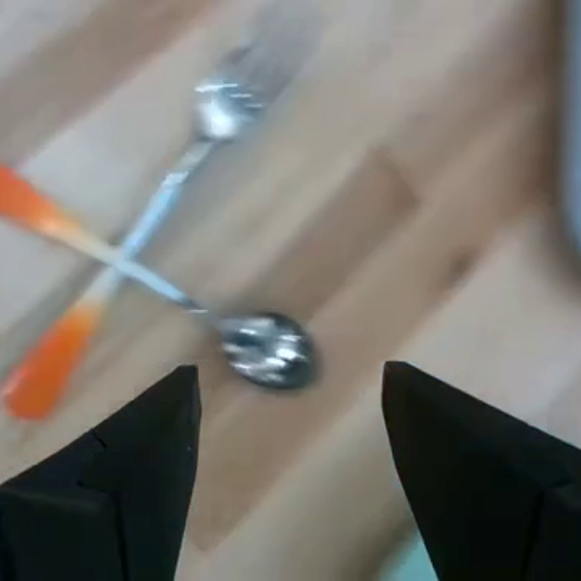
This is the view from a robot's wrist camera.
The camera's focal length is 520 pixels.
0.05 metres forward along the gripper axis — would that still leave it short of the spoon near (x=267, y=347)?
Yes.
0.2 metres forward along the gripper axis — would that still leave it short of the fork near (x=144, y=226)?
No.
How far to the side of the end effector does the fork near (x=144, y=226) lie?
Roughly 5.2 centimetres to the left for the fork near (x=144, y=226).
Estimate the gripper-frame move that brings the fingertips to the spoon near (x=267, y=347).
The fingertips will meet the spoon near (x=267, y=347) after a gripper-frame move of 0.1 centimetres to the right, 4.7 centimetres down and 11.7 centimetres forward.
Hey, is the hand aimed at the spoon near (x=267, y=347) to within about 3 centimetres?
No.
